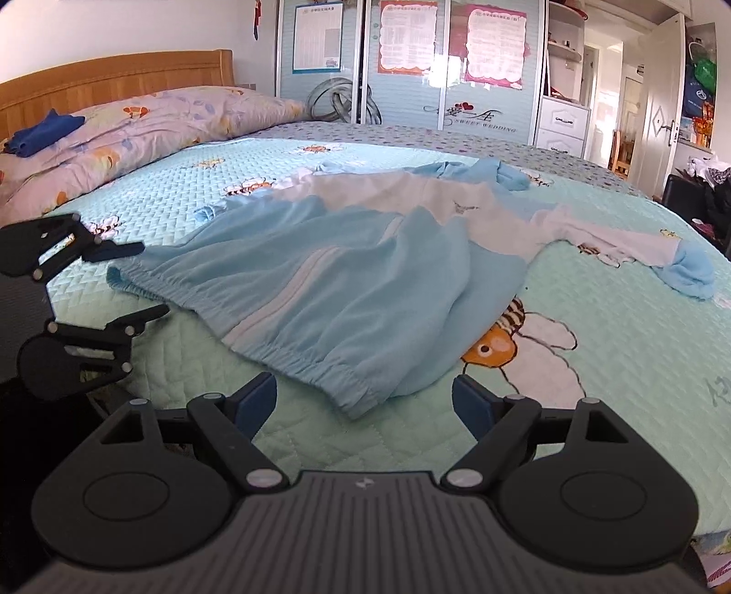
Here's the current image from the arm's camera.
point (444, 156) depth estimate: 0.835 m.
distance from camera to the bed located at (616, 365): 0.216 m.
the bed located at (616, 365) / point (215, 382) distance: 0.295 m.
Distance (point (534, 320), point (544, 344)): 0.031 m.
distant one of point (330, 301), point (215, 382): Point (330, 301).
